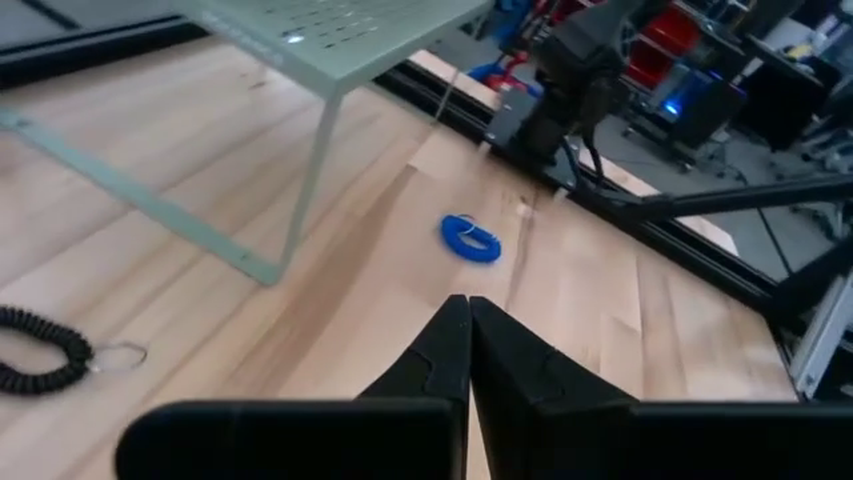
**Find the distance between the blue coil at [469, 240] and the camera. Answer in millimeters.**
Approximately 387 mm.

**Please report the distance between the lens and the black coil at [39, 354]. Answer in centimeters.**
Approximately 20.1 cm.

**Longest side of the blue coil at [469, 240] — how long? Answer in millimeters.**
Approximately 59 mm.

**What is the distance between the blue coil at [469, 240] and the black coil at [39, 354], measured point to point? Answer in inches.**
Approximately 11.5 in.

